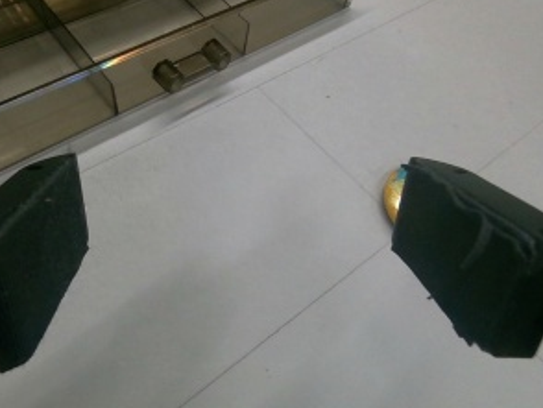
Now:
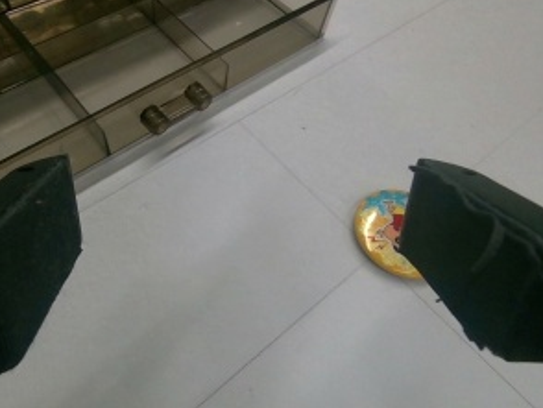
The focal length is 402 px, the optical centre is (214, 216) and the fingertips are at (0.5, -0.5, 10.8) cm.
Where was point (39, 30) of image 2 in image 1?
out of view
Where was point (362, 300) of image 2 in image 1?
[390, 275]
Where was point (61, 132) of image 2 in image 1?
[66, 78]
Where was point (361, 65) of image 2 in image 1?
[389, 36]
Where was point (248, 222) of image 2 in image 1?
[267, 190]
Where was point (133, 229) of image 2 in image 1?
[141, 192]
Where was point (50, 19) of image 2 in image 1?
out of view
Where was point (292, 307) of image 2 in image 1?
[315, 281]
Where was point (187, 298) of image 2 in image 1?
[198, 267]
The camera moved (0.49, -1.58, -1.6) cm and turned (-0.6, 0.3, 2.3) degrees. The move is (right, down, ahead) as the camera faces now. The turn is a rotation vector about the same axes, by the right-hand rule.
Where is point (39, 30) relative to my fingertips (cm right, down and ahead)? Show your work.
Same point in image 1: out of view, so can't triangulate
Depth by eye ≈ 21.1 cm
Right of the camera ≈ -9.3 cm
Down from the camera ≈ -9.9 cm
From the fingertips = (right, down, depth) − fingertips = (-9.3, -9.9, 21.1) − (0.5, -0.5, 10.8) = (-9.8, -9.4, 10.3) cm
Would the fingertips close on that exact spot? no
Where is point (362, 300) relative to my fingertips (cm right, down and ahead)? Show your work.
Same point in image 1: (390, 275)
Lens distortion: small
With the camera's turn undone = (390, 275) rotated by (0.6, -0.3, -2.3) degrees = (389, 264)
Parallax in y = 264 − 300 = -36 px
Pixels from centre = 264 − 216 = 48 px
Depth = (focal length × move down − pixels from centre × move ahead) ÷ parallax = (402 × (-1.58) − 48 × (-1.6)) ÷ (-36) = (-635.16 − (-76.8)) ÷ (-36) = -558.36 ÷ (-36) = 15.5 cm
Right of the camera = (x − centre x) × depth ÷ focal length = (362 − 214) × 15.5 ÷ 402 = 5.7 cm
Down from the camera = (y − centre y) × depth ÷ focal length = (300 − 216) × 15.5 ÷ 402 = 3.2 cm
From the fingertips = (right, down, depth) − fingertips = (5.7, 3.2, 15.5) − (0.5, -0.5, 10.8) = (5.2, 3.7, 4.7) cm
Would the fingertips close on that exact spot? no
